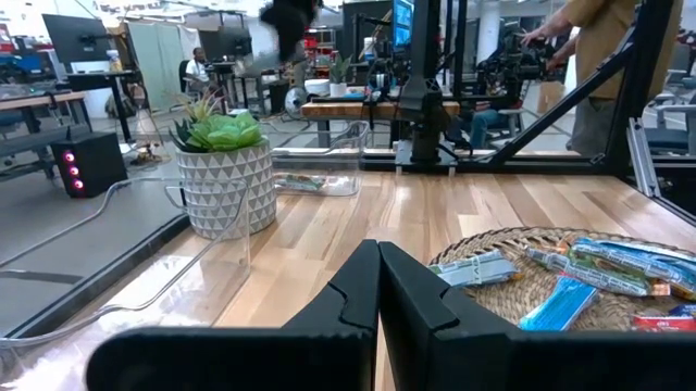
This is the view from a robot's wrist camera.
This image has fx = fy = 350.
Query: Find the depth of the potted plant at pixel (223, 148).
A. 462 millimeters
B. 771 millimeters
Result: A
Query: The potted plant at pixel (223, 148) is to the right of the end effector, true?
A. Yes
B. No
Result: B
